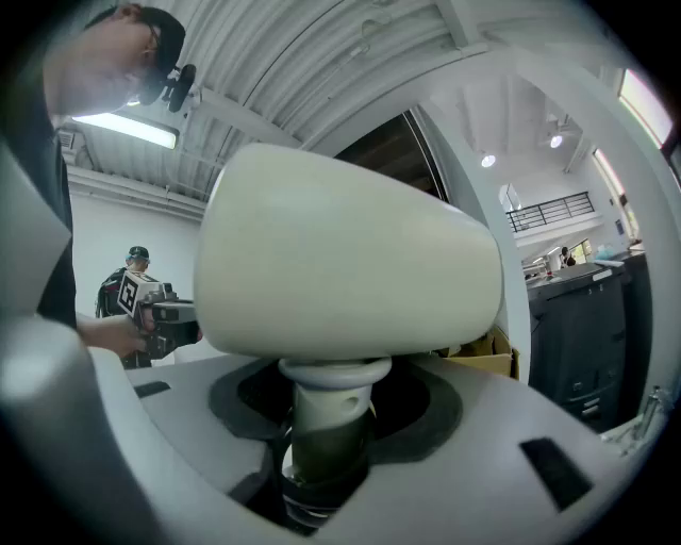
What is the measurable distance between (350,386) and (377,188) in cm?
7.6

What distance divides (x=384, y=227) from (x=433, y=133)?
1.52 meters

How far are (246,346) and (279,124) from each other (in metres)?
1.94

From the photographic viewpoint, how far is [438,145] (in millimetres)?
949

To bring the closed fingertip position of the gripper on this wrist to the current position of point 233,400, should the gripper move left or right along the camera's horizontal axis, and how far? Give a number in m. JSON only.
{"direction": "left", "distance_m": 0.037}

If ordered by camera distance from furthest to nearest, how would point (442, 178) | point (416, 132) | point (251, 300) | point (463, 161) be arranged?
point (442, 178), point (416, 132), point (463, 161), point (251, 300)

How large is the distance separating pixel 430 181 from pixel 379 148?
1.938ft

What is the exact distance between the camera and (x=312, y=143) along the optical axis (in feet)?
3.94

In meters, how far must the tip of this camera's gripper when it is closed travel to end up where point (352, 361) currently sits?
0.05

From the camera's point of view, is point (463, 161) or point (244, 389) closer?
point (244, 389)

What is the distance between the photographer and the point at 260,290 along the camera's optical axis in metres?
0.05

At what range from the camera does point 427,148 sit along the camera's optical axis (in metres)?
1.24

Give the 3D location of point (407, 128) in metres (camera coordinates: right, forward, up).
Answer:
(0.588, 1.066, 1.211)

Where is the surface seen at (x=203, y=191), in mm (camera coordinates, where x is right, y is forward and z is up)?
(-1930, 1761, 1102)

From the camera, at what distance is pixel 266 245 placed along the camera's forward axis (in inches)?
1.82

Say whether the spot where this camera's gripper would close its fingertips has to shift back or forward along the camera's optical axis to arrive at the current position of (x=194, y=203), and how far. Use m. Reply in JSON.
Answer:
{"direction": "forward", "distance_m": 1.458}

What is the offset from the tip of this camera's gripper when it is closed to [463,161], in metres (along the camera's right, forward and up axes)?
(0.650, 0.509, 0.607)

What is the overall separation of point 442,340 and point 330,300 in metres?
0.06

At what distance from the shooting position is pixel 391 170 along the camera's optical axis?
4.684 ft

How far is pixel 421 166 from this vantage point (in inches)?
50.92

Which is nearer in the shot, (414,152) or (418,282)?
(418,282)

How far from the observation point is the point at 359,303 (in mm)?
51

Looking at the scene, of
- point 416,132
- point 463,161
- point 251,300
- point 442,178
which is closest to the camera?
point 251,300

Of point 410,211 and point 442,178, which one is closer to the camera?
point 410,211

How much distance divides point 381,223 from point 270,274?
38 mm

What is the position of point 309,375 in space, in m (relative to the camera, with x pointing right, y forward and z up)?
(-0.012, 0.057, -0.043)

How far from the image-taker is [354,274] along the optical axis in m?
0.05
